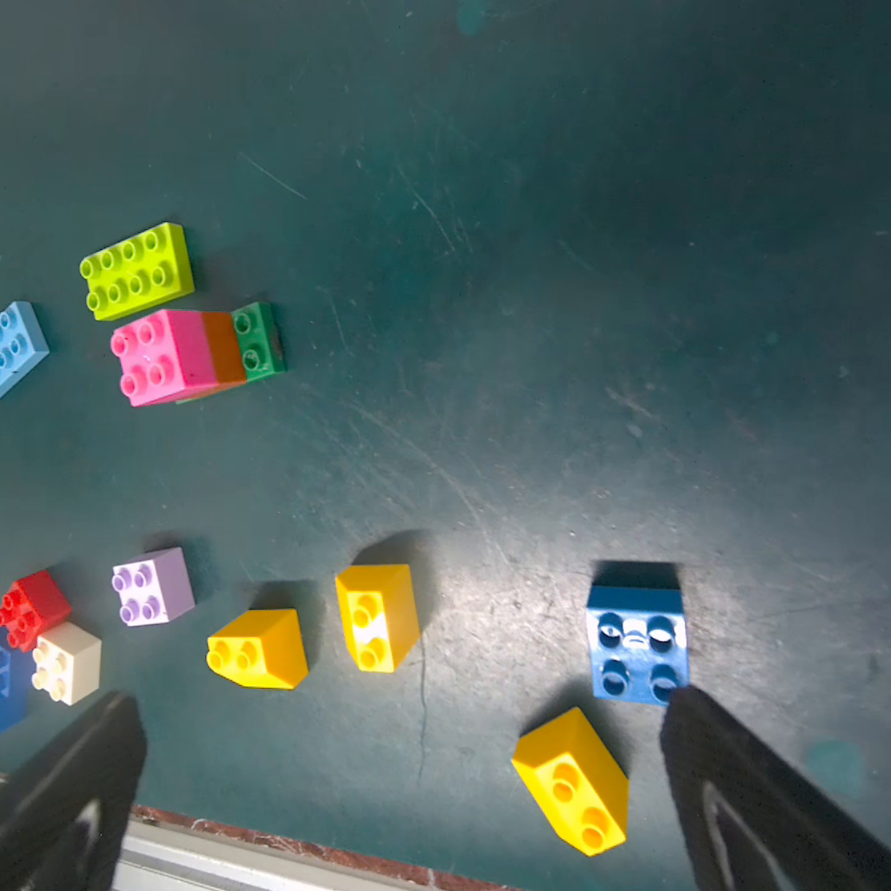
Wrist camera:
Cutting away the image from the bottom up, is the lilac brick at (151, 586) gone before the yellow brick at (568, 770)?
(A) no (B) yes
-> (A) no
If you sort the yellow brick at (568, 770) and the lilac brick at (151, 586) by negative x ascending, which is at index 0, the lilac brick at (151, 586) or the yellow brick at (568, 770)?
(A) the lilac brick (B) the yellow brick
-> (B) the yellow brick
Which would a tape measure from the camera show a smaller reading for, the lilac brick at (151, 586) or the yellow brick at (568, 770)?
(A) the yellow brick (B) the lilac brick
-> (A) the yellow brick
